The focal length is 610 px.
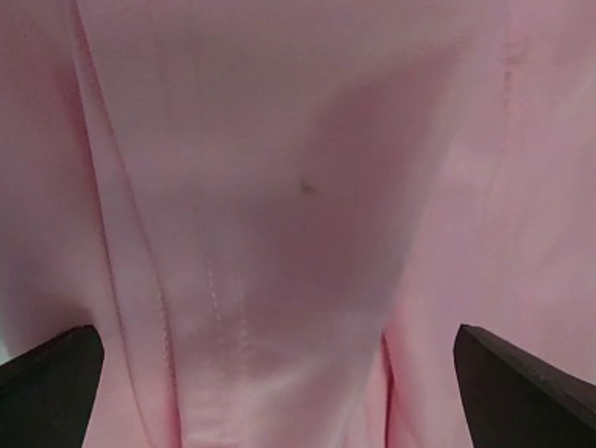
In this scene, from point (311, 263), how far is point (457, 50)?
0.211 feet

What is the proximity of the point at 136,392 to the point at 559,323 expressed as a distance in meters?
0.153

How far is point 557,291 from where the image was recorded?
0.709ft

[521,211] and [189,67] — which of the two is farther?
[521,211]

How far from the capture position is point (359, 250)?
0.552ft

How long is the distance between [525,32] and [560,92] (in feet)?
0.077

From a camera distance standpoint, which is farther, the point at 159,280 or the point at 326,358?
the point at 326,358

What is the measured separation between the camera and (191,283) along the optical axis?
0.152m

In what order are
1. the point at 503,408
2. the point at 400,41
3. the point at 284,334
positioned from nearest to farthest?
the point at 503,408 < the point at 400,41 < the point at 284,334

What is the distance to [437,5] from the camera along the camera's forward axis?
14.4cm

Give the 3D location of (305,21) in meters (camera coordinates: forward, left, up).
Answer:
(0.134, -0.001, 0.043)

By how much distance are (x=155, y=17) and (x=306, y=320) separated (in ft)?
0.287

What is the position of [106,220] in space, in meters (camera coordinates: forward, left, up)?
(0.140, 0.044, 0.001)

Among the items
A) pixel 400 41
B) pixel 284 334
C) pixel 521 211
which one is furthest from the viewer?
pixel 521 211

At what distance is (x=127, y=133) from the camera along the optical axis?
134mm

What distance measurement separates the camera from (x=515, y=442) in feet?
0.365

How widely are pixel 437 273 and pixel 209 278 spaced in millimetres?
75

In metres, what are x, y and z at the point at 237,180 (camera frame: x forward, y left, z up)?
(0.146, 0.014, 0.010)

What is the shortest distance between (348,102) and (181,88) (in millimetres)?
40

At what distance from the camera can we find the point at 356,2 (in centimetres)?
13.6

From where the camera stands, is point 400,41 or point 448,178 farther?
point 448,178

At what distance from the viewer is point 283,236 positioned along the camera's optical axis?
157mm

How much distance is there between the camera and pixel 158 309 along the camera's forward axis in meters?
0.152
